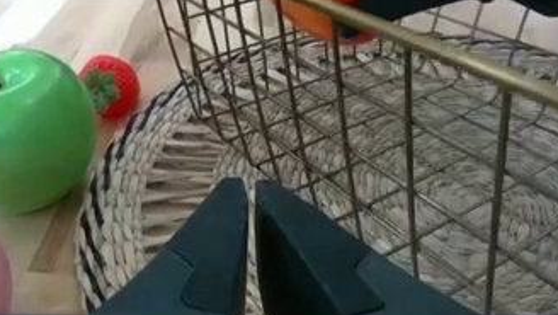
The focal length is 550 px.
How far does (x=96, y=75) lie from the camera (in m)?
0.301

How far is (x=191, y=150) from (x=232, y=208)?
18.2 centimetres

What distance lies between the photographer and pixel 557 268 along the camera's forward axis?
241mm

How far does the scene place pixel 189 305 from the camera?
2.37 inches

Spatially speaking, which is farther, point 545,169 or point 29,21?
point 29,21

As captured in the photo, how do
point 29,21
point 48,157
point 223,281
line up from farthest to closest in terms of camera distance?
point 29,21, point 48,157, point 223,281

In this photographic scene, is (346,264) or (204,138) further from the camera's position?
(204,138)

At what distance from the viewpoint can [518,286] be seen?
0.233m

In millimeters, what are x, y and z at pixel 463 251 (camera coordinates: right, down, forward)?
(75, 38, 245)

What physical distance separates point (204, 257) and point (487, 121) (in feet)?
0.900

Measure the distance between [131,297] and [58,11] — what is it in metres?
0.424

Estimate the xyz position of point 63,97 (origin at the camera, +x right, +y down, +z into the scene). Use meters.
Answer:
(-0.096, -0.026, 0.234)

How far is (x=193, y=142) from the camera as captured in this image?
27.4 centimetres

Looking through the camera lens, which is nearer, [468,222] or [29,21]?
[468,222]

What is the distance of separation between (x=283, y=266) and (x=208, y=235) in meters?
0.012

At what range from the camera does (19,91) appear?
0.221 m

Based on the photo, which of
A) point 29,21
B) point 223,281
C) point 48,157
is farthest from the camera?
point 29,21

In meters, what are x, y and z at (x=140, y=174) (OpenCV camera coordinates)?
(-0.065, 0.008, 0.251)

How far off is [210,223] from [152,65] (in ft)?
1.024

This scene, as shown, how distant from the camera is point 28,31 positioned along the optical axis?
1.323 ft

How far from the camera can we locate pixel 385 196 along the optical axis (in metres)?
0.252

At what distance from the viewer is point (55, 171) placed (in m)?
0.233
